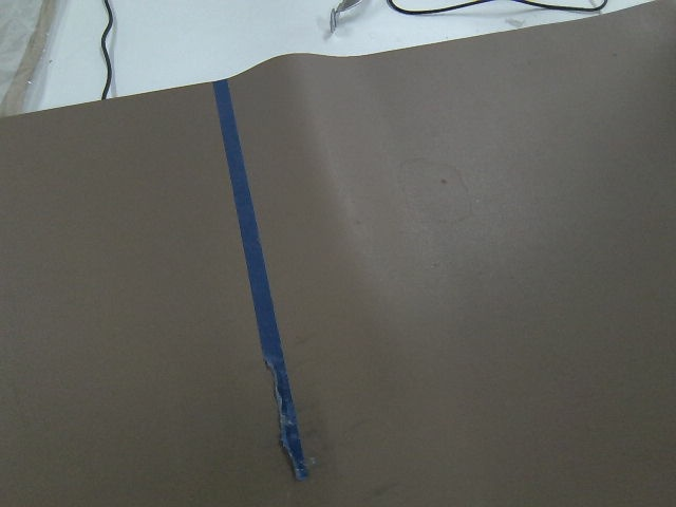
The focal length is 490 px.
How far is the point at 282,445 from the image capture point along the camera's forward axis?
0.767 ft

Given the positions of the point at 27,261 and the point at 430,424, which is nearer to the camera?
the point at 430,424

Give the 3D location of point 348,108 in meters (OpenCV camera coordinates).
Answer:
(0.006, -0.099, 0.328)

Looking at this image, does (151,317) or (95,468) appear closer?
(95,468)

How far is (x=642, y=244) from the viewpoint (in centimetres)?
28.4

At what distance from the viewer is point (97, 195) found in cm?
29.6

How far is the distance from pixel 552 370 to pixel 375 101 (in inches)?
7.87

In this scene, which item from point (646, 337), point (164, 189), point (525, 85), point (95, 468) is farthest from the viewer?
point (525, 85)

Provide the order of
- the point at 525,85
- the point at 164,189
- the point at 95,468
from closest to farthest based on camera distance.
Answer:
the point at 95,468
the point at 164,189
the point at 525,85

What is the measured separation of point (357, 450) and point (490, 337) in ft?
0.29

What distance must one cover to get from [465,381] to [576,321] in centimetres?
7.1

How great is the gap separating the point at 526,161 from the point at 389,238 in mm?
105

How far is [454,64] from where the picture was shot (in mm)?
348

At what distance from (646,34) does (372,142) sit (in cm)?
23.2

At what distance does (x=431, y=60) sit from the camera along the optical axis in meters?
0.35

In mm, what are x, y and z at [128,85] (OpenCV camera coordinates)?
(-203, -166, 474)

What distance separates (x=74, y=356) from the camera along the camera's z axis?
253 millimetres

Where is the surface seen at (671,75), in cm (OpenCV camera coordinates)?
(23.5, -12.8, 34.5)

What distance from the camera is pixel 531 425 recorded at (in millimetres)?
238

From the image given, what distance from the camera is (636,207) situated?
0.29 meters

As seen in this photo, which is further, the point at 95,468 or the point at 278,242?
the point at 278,242

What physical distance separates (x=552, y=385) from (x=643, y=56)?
260mm

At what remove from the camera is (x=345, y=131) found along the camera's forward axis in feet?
1.05
